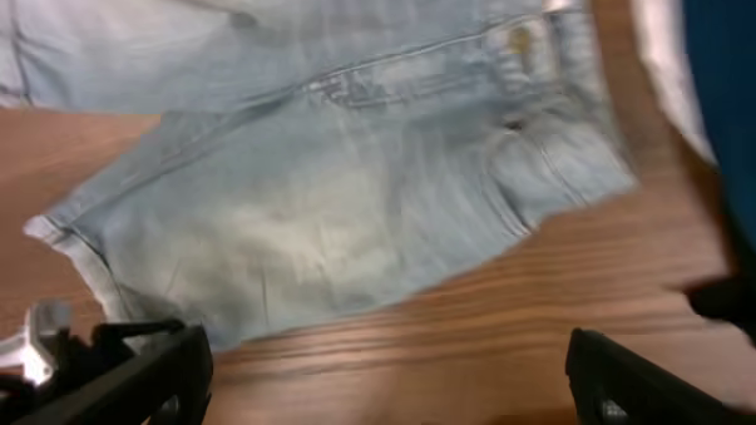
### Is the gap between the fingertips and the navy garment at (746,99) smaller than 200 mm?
nope

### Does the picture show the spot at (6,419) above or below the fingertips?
The spot at (6,419) appears below the fingertips in the picture.

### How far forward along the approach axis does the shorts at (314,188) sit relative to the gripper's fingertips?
That'd be 263 mm.

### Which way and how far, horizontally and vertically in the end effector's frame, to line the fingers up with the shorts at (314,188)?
Move 77 mm to the left and 73 mm down.

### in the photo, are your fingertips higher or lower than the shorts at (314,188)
The fingertips are lower in the photo.

